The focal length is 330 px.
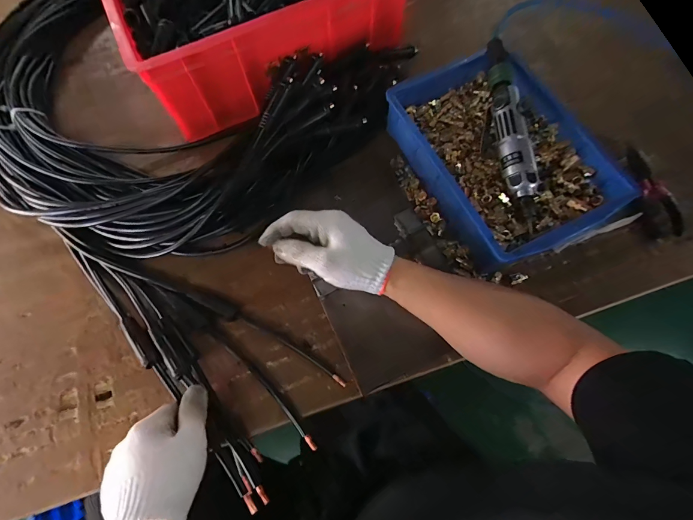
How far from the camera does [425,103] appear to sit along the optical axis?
0.51 m

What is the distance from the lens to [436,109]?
1.683 feet

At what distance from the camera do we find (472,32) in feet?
2.28

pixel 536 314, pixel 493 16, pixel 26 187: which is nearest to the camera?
pixel 536 314

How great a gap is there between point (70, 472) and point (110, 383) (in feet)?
0.33

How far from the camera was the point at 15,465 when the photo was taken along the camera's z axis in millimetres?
397

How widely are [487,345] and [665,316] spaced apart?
0.64 meters

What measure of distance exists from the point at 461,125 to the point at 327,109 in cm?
20.0

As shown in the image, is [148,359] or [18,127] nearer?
[148,359]

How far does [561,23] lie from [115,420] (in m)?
0.92

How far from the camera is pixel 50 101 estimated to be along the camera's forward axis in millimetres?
571

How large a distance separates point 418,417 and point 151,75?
1.973 feet

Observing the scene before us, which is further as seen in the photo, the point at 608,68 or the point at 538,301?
the point at 608,68

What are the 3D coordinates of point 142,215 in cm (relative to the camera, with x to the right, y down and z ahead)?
(-28.9, -6.2, 47.3)

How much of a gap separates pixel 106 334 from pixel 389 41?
61.2 cm

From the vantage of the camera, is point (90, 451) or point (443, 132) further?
point (443, 132)

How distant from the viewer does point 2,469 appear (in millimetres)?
395

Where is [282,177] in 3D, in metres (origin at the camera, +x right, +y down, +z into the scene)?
(-0.091, -0.116, 0.472)

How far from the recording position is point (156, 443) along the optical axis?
12.72 inches

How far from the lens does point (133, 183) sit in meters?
0.49

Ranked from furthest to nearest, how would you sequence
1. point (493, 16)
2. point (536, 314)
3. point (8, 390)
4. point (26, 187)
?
point (493, 16) → point (26, 187) → point (8, 390) → point (536, 314)

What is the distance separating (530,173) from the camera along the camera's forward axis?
41.7cm

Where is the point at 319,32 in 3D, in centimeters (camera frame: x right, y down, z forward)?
(-3.9, -32.8, 48.1)
